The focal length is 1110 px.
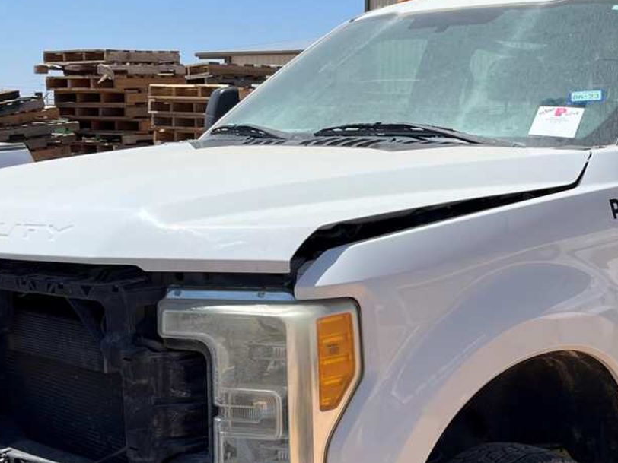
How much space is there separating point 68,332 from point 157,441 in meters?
0.39

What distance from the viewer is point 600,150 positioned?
3.05 metres

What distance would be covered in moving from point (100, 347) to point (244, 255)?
0.39 m

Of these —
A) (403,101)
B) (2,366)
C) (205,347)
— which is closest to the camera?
(205,347)

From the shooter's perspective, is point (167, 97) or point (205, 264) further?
point (167, 97)

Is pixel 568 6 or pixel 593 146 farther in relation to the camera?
pixel 568 6

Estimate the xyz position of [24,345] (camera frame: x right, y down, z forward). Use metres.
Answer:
(-0.66, 0.27, 2.69)

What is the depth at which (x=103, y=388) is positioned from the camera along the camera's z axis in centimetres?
251

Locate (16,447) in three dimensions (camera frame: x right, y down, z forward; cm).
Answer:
(-67, 50, 263)

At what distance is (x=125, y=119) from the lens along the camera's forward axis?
13.1 meters

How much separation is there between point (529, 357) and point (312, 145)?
1.13m

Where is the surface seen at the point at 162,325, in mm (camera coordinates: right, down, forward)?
(-296, 193, 2307)

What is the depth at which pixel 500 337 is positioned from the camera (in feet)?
8.29

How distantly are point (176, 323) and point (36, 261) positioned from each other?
0.42 metres

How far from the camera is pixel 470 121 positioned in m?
3.39

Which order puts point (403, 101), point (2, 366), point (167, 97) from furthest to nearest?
point (167, 97)
point (403, 101)
point (2, 366)

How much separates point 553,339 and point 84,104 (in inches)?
445

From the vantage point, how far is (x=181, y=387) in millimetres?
2327

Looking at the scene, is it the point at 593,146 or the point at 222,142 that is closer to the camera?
the point at 593,146

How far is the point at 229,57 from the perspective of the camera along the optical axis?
29.5 metres

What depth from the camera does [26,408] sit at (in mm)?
2722

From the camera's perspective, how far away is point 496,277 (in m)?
2.58

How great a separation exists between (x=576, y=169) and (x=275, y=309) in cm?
112
